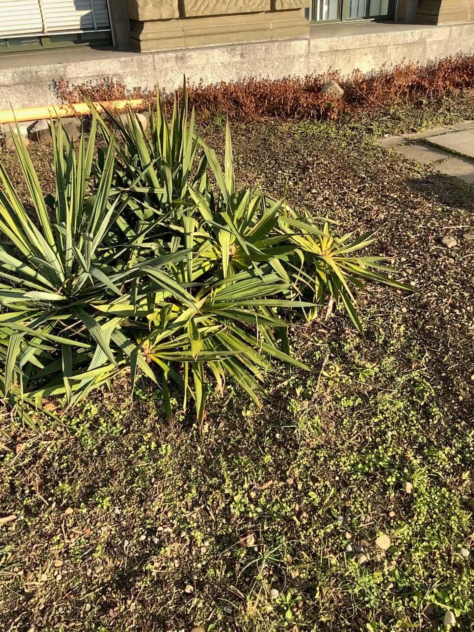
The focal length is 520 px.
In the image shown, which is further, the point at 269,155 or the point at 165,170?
the point at 269,155

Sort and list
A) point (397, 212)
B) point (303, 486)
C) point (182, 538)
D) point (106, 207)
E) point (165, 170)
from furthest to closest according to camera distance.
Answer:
1. point (397, 212)
2. point (165, 170)
3. point (106, 207)
4. point (303, 486)
5. point (182, 538)

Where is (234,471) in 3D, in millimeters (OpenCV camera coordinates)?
(-4, 523, 1688)

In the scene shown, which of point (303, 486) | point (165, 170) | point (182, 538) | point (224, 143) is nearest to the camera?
point (182, 538)

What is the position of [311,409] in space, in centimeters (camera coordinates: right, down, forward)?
(27, 36, 186)

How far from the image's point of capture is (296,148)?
4348 millimetres

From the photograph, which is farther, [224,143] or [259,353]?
[224,143]

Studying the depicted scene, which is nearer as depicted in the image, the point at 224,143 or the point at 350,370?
the point at 350,370

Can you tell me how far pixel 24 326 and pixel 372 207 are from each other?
7.44 feet

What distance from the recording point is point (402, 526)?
1520 millimetres

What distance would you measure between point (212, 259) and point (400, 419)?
3.24 feet

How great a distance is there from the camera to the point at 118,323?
1960mm

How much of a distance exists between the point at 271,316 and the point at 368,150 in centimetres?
255

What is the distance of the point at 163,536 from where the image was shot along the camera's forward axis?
1502 millimetres

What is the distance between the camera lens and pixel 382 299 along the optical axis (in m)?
2.38

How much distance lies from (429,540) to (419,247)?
167 centimetres

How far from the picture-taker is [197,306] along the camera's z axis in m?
2.03

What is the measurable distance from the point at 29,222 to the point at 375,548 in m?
1.53

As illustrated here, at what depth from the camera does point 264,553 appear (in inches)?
57.6

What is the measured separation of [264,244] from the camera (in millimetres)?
2312

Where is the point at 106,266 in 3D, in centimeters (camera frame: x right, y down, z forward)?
(-52, -17, 211)

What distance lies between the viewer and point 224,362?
80.4 inches

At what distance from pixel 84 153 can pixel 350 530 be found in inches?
63.6
